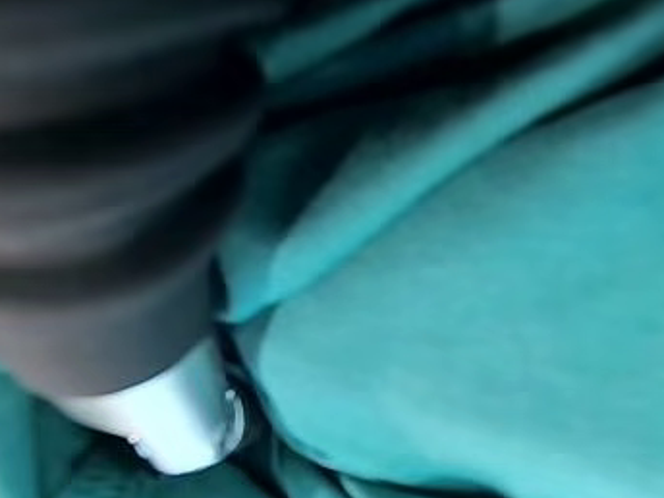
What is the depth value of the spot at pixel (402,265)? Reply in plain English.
I'd say 0.069 metres.
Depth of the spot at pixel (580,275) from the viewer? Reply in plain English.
Somewhere near 0.063 metres.
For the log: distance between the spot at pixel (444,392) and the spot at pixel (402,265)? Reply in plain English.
The distance is about 0.016 metres.
